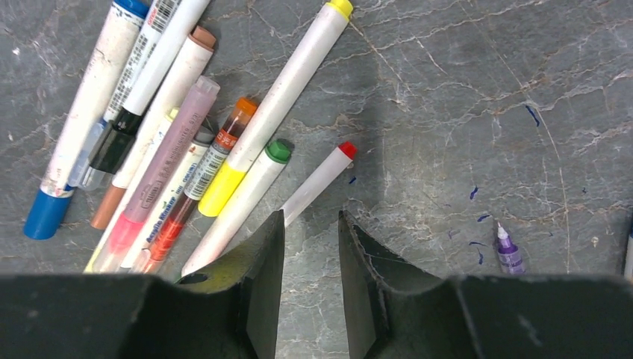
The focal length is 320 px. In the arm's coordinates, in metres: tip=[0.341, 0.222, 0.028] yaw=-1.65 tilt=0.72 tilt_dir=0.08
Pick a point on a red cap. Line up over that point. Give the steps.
Red cap: pixel (345, 147)
Going straight down, the gripper lands at: (316, 206)
Gap right in the picture ≈ 0.015 m
Gap up in the picture ≈ 0.031 m
Picture right, in the arm's axes = (cos(yaw), sin(yaw)) = (cos(-1.65), sin(-1.65)) = (-0.079, -0.997)
Picture up, in the arm's axes = (-sin(yaw), cos(yaw)) = (0.997, -0.079)
Move = gap right × picture right + gap up × picture up = 0.015 × (-0.079, -0.997) + 0.031 × (0.997, -0.079) = (0.030, -0.017) m
New position = tip + move = (0.341, 0.222) + (0.030, -0.017) = (0.371, 0.205) m
Distance to move = √(0.030² + (-0.017)²) = 0.034 m
Lined up before moving (within 0.02 m)? 0.034 ≥ 0.02, so no
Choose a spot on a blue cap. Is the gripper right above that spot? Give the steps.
Blue cap: pixel (47, 213)
Going straight down, the gripper lands at: (316, 206)
Gap right in the picture ≈ -0.149 m
Gap up in the picture ≈ -0.006 m
Picture right, in the arm's axes = (cos(yaw), sin(yaw)) = (cos(-1.65), sin(-1.65)) = (-0.079, -0.997)
Picture up, in the arm's axes = (-sin(yaw), cos(yaw)) = (0.997, -0.079)
Move = gap right × picture right + gap up × picture up = -0.149 × (-0.079, -0.997) + (-0.006) × (0.997, -0.079) = (0.006, 0.149) m
New position = tip + move = (0.341, 0.222) + (0.006, 0.149) = (0.347, 0.371) m
Distance to move = √(0.006² + 0.149²) = 0.149 m
Lined up (within 0.02 m)? 0.149 ≥ 0.02, so no
